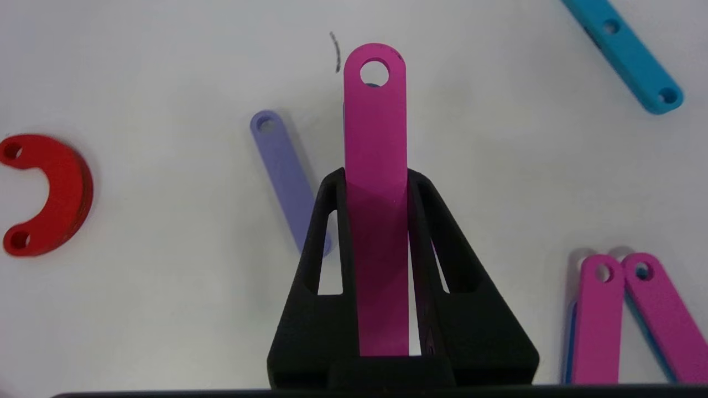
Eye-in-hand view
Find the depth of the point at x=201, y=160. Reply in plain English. The distance between the lens and the point at x=201, y=160 is 0.202 metres.
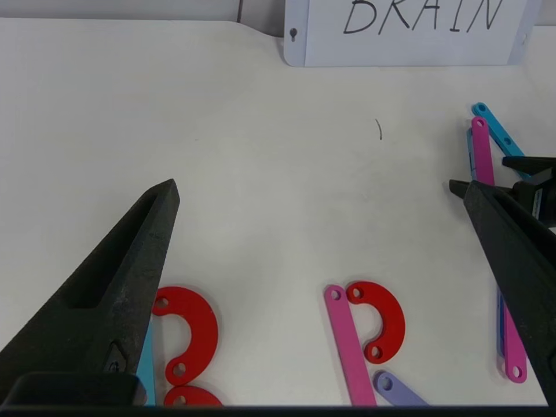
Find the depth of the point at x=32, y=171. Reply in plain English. The distance between the lens and the point at x=32, y=171 is 0.314 metres.
